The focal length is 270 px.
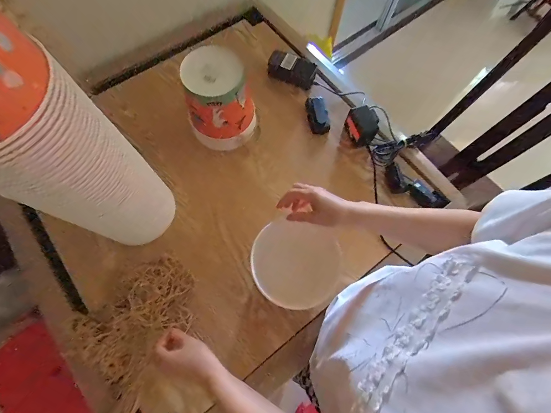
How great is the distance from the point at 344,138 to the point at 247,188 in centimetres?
28.4

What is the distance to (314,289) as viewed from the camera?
62.4cm

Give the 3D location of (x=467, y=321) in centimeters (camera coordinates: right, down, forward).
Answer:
(17.3, 10.4, 24.9)

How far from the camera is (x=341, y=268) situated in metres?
0.622

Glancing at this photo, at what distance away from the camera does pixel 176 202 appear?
0.655 metres

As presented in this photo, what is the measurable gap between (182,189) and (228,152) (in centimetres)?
14.6

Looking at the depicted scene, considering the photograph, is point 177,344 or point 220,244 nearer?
point 177,344

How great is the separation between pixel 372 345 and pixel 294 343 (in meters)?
0.295

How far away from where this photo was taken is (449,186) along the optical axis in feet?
2.411

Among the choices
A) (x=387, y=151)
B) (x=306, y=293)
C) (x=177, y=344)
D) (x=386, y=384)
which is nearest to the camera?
(x=386, y=384)

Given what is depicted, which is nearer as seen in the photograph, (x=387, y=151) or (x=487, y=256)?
(x=487, y=256)

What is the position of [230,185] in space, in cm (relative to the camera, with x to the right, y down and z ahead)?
(-10.9, -5.1, 66.4)

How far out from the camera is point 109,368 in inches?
20.34

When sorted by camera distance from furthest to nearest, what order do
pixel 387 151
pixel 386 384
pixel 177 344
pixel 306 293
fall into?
pixel 387 151 > pixel 306 293 > pixel 177 344 > pixel 386 384

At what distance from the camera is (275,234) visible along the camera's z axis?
25.52 inches

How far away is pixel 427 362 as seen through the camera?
24.6cm

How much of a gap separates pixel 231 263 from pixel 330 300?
0.236 metres

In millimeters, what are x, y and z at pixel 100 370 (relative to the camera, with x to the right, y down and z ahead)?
(-325, 305, 511)

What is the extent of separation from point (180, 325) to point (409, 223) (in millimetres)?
465

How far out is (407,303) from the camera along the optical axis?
31.8 cm

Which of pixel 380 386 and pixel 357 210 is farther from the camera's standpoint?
pixel 357 210

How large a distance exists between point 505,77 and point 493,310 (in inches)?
44.16

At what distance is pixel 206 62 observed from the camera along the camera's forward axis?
1.846 feet
